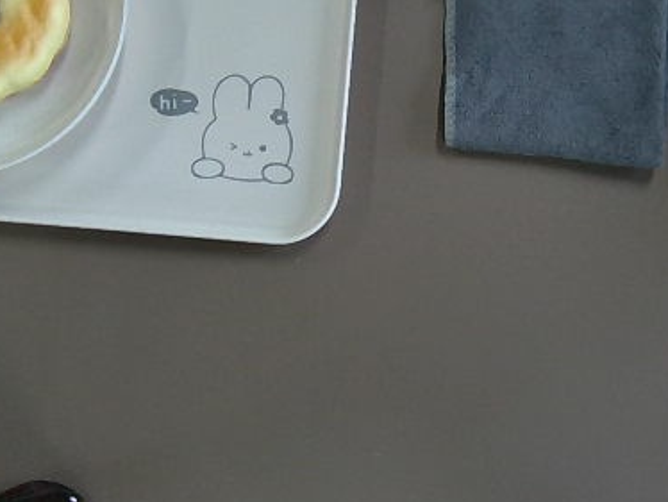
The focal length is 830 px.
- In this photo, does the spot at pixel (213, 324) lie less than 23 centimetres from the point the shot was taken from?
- No.
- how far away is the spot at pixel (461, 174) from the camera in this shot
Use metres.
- 0.468 metres.
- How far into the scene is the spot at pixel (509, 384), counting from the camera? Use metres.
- 0.455 metres.
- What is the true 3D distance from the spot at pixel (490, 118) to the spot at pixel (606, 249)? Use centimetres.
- 9.8 centimetres.
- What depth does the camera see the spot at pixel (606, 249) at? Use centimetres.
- 45.5 centimetres.
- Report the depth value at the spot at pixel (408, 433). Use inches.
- 18.1 inches.
